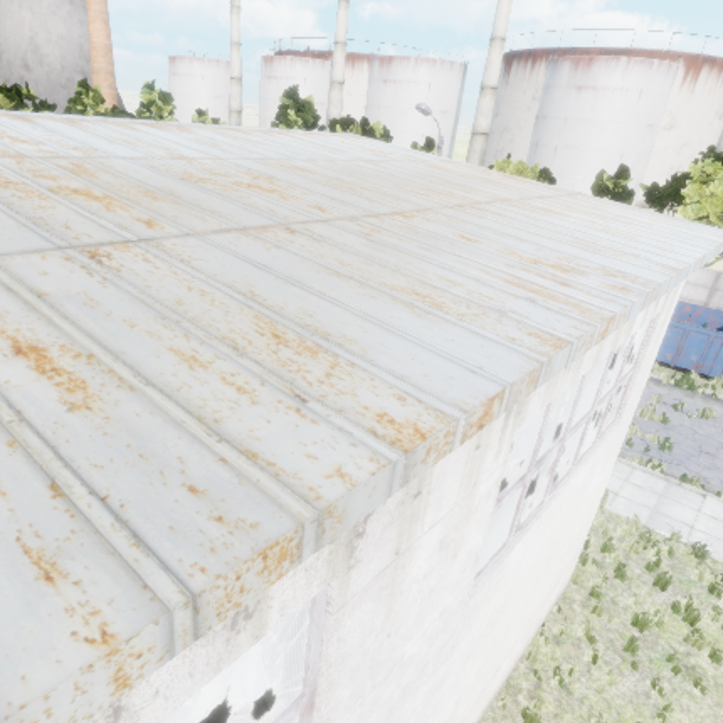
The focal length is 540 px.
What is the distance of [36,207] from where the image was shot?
4035 mm

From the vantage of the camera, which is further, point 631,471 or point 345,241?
point 631,471

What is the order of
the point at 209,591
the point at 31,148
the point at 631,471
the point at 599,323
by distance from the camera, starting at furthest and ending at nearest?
the point at 631,471 → the point at 31,148 → the point at 599,323 → the point at 209,591

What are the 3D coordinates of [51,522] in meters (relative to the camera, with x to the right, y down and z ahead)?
(-0.90, 0.47, 1.48)

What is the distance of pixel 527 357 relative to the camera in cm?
324

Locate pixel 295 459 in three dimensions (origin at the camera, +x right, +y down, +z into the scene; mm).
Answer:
(-250, 367, 1963)

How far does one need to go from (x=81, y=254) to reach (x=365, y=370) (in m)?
2.06

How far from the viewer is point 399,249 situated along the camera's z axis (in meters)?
4.86

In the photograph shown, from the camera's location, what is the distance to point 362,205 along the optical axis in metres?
6.26

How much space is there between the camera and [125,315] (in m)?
2.73

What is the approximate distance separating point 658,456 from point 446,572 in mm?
16986

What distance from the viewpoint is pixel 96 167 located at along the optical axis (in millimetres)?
5603

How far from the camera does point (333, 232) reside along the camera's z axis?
4.97 meters

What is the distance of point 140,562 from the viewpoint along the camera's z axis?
1428 mm

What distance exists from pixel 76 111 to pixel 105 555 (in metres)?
84.2

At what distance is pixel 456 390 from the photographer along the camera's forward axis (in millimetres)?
2694

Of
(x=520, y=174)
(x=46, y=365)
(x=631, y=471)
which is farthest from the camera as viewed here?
(x=520, y=174)

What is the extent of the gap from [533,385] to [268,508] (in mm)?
2029

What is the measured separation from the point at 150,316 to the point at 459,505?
2748 mm

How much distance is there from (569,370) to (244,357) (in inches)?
155

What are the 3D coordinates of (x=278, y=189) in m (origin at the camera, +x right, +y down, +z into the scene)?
(-0.98, -1.97, 6.26)

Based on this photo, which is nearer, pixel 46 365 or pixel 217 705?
pixel 46 365

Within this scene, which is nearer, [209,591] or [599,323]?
[209,591]
